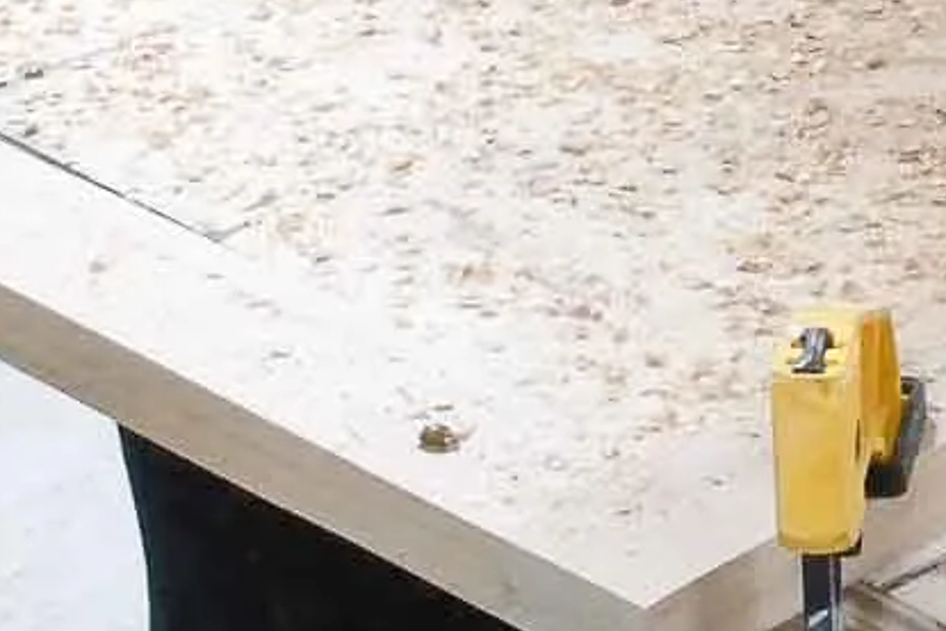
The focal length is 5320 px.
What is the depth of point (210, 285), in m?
1.20
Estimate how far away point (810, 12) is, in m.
1.34
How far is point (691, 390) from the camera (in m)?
1.17
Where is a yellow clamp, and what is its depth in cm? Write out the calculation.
Position in the image: (837, 424)
Edge pixels: (828, 552), (849, 308)
Span in pixels = √((849 − 828)² + (552 − 308)²) = 245 px
Physical span ≈ 5.0 cm
Distance from the camera = focal length × physical span ÷ span in pixels = 5320 × 5.0 ÷ 245 = 108.6 cm
